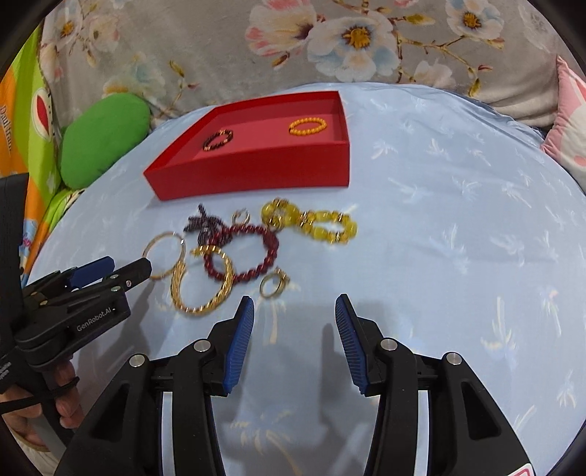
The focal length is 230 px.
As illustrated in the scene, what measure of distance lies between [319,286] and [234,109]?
382mm

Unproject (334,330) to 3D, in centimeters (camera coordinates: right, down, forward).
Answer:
(2.5, 5.4, 13.6)

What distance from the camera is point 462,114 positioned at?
0.31 m

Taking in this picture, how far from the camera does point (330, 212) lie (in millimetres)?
193

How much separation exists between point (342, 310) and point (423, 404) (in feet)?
0.27

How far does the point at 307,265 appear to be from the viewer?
0.560ft

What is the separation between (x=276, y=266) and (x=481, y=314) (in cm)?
16.4

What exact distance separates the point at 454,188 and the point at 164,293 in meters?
0.31

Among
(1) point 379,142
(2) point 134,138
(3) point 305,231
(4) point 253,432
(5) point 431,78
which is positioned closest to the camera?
(4) point 253,432

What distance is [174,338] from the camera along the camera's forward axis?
14.7cm

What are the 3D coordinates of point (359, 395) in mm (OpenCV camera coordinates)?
(37, 87, 107)

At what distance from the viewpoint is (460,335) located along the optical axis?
0.373 ft

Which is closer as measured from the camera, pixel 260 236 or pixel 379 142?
pixel 260 236

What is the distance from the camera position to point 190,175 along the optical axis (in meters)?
0.22

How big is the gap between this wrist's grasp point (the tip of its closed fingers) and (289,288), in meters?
0.03

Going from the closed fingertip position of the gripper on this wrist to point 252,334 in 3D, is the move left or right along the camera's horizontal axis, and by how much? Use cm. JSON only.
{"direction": "left", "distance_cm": 2.9}

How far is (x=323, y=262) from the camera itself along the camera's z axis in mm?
170

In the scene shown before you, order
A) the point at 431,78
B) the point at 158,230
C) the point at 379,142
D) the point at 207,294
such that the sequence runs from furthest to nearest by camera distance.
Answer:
the point at 431,78, the point at 379,142, the point at 158,230, the point at 207,294

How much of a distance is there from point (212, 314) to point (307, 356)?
7.6 centimetres

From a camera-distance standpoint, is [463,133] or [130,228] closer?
[130,228]

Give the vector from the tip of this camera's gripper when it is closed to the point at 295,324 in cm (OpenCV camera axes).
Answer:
(0.0, 1.5, 1.4)

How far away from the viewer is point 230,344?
0.262 ft

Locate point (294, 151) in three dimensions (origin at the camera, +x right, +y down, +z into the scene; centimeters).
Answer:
(0.0, -8.4, 18.9)

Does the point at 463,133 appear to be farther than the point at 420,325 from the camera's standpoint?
Yes

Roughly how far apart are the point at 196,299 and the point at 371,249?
14.4 cm

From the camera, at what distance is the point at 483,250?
149 millimetres

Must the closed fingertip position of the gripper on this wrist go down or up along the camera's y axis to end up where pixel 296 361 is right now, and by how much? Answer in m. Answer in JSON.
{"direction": "down", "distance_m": 0.034}
